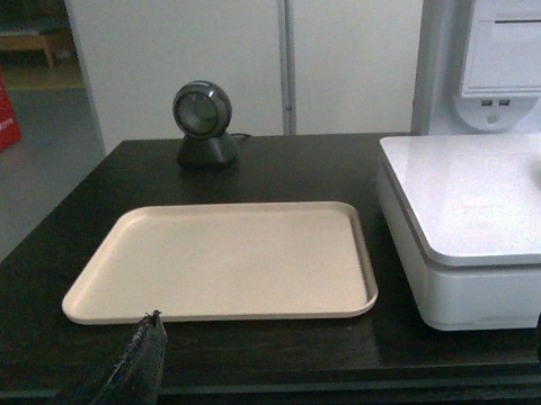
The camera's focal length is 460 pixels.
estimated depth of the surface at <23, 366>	40 cm
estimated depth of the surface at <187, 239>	56 cm
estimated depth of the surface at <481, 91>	59 cm
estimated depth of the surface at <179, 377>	37 cm
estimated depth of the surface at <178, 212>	62 cm
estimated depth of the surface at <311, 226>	56 cm
